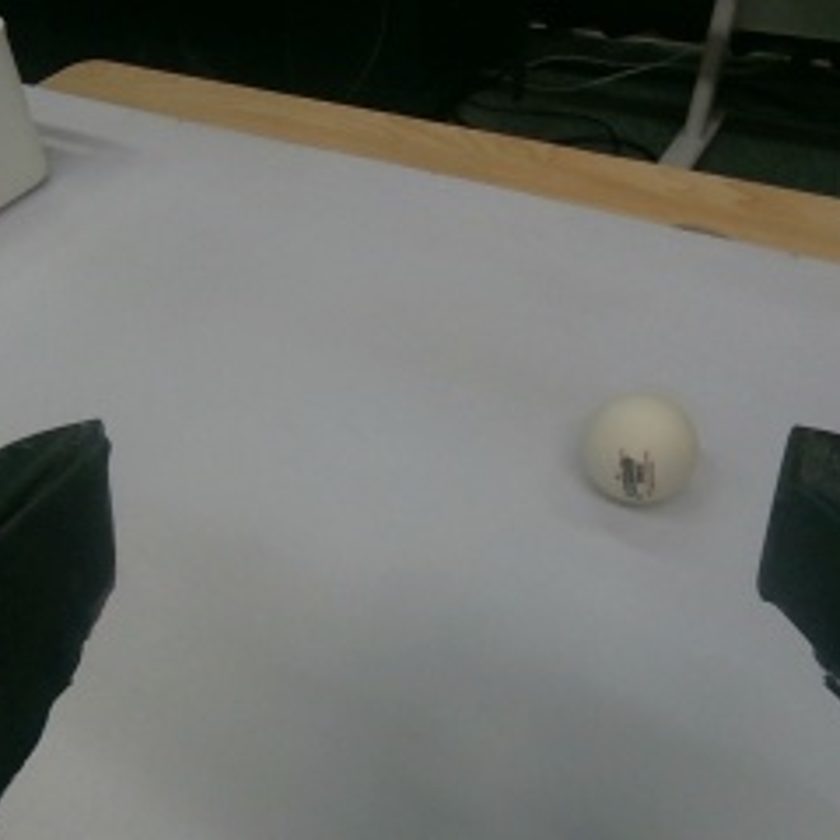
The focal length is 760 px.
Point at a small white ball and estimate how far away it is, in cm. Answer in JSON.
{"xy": [638, 449], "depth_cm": 26.3}
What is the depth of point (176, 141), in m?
0.512
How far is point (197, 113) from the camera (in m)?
0.581
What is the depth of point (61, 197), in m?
0.472
